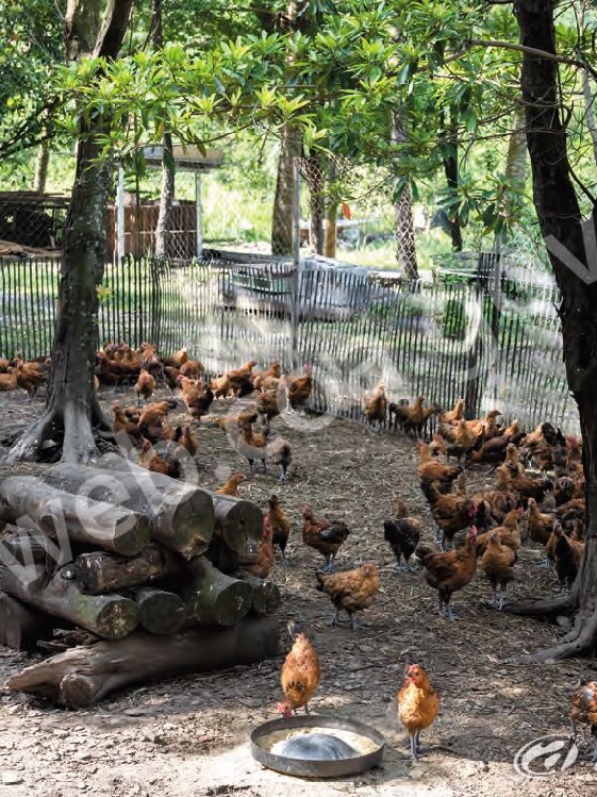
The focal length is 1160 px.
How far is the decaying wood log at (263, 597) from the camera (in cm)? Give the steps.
Endpoints: (238, 577), (279, 608)
Physical span ≈ 31.4 cm
Apparent span = √((279 − 238)² + (608 − 577)²) = 51 px
Depth = focal length × physical span ÷ apparent span = 1160 × 31.4 ÷ 51 = 714.2 cm
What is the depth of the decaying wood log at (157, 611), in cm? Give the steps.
Endpoints: (138, 610), (187, 610)
Physical span ≈ 28.2 cm
Apparent span = 187 − 138 = 49 px
Depth = focal length × physical span ÷ apparent span = 1160 × 28.2 ÷ 49 = 667.6 cm
